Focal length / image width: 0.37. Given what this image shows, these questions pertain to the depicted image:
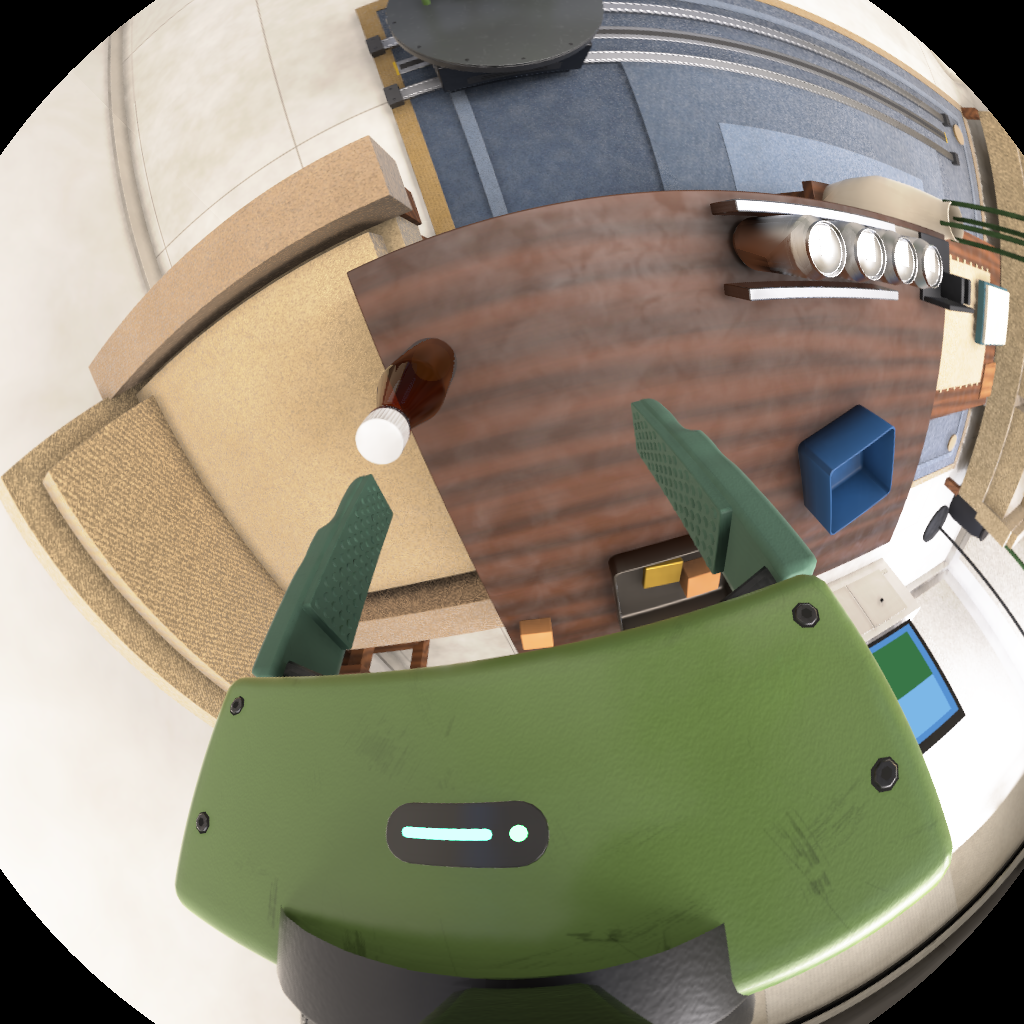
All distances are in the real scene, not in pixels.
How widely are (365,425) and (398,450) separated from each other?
2.1 cm

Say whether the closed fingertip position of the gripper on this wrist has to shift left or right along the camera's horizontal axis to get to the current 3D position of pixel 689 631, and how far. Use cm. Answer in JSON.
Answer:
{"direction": "right", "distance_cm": 2.7}

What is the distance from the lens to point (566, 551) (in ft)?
1.493

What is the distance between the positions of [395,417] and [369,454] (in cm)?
2.3

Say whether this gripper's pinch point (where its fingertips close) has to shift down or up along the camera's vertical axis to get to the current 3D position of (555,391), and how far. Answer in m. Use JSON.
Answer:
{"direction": "up", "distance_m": 0.092}

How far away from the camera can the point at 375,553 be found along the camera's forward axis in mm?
132

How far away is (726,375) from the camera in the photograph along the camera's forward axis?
0.325 metres

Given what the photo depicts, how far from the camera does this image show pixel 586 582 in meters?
0.490

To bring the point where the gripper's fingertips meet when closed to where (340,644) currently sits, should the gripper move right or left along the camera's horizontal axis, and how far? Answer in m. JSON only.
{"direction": "left", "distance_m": 0.048}

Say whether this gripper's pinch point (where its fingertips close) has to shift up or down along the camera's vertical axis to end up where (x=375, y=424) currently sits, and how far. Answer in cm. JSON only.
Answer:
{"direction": "up", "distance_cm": 2.3}

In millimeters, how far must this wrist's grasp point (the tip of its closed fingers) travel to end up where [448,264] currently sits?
227

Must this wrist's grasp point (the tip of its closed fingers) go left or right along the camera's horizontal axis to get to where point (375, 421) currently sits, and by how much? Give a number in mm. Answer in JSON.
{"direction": "left", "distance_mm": 63}

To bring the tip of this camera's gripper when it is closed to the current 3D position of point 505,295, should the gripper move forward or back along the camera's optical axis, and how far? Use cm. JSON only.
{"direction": "forward", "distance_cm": 13.8}

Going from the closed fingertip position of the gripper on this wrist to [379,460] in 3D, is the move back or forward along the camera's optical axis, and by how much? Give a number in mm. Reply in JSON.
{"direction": "forward", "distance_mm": 39}

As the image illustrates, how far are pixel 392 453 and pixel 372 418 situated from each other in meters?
0.021

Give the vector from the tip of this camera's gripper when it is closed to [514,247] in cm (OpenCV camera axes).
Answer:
(0.6, -19.9, 11.3)

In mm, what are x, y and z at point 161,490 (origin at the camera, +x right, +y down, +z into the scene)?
(-683, -42, 506)

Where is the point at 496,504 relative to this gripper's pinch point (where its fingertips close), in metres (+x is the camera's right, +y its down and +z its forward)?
(-0.013, 0.012, 0.265)

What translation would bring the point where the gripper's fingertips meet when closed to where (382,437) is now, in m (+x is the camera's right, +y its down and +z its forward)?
(-0.061, -0.017, 0.032)

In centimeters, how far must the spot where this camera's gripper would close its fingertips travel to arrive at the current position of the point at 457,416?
22.1
